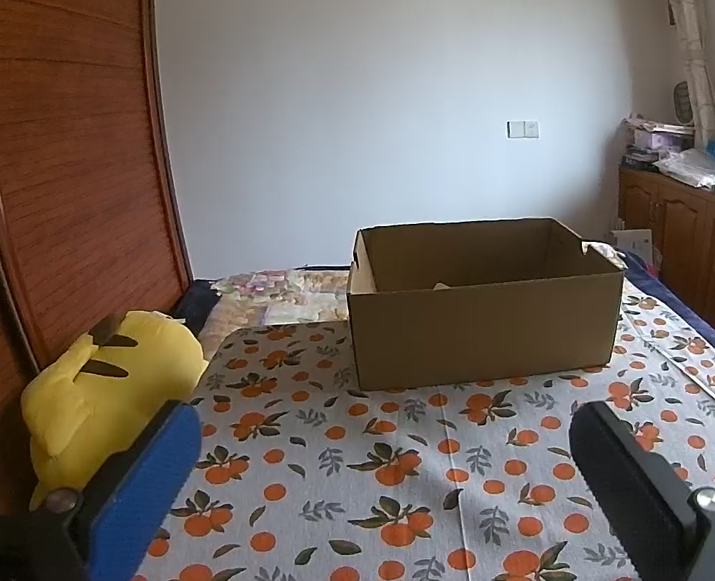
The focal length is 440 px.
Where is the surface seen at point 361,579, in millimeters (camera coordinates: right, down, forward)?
(-1, 208, 271)

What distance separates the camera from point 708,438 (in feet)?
1.05

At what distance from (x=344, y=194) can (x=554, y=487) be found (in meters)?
2.04

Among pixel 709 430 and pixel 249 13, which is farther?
pixel 249 13

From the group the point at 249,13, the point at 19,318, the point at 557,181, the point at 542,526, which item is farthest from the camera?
the point at 557,181

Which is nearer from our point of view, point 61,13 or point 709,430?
point 709,430

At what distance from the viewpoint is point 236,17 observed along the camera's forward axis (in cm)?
187.9

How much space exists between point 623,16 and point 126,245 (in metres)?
2.56

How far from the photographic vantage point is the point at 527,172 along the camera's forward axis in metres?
2.15

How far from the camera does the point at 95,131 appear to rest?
854mm

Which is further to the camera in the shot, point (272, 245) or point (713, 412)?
point (272, 245)

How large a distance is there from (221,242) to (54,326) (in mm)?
1698

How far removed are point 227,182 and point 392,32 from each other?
114.2 cm

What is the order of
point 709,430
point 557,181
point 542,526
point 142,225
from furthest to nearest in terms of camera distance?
point 557,181 > point 142,225 > point 709,430 > point 542,526

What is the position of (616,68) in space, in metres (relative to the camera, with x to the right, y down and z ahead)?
(1.387, -1.207, 1.875)

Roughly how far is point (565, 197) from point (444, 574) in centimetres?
231.1

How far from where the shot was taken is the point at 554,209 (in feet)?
7.27

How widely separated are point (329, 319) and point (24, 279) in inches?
32.17

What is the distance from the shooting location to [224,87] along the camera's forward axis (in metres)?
2.03

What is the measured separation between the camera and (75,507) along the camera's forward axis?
0.07 metres

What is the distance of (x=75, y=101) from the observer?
763mm

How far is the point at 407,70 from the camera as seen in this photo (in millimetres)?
1976

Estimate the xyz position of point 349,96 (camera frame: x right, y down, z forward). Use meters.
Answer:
(-0.047, -0.953, 2.039)
